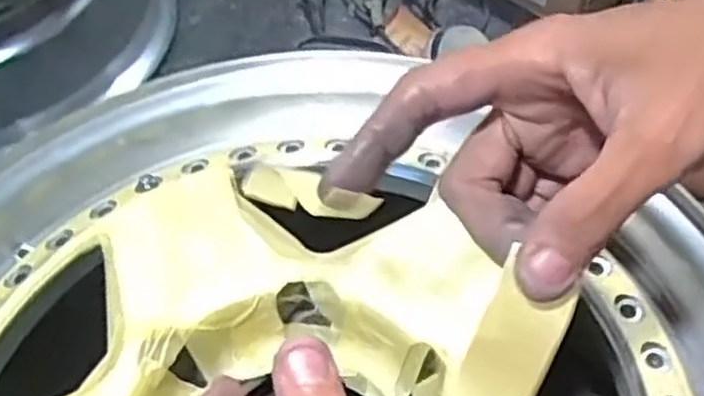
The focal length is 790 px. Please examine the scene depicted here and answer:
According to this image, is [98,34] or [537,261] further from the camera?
[98,34]

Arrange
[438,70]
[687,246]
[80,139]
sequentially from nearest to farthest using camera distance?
[438,70], [687,246], [80,139]

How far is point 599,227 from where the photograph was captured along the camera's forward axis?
24.2 cm

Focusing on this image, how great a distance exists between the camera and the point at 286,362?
24.5cm

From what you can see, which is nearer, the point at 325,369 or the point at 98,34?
the point at 325,369

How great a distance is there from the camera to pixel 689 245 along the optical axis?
15.65 inches

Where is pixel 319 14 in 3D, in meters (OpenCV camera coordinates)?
(-0.042, -0.240, 1.049)

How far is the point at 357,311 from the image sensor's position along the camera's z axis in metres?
0.398

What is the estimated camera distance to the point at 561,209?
0.248m

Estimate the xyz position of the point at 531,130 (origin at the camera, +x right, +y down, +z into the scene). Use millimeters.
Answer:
(65, -24, 283)

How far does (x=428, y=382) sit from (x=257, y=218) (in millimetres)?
137

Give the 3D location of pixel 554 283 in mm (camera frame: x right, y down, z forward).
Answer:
(64, 27, 246)

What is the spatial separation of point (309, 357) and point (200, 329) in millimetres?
169

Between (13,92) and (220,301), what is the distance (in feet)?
2.510

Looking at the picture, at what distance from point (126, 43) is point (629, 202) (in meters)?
0.994

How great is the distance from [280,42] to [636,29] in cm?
84.1

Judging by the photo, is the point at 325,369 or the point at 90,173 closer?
the point at 325,369

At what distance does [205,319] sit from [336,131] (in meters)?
0.155

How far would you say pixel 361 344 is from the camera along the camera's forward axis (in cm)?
40.8

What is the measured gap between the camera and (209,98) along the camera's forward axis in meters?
0.499

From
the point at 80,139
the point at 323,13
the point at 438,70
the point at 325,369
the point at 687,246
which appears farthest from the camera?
the point at 323,13

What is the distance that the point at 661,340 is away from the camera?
1.247 ft

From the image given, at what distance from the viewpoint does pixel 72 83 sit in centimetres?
109.7
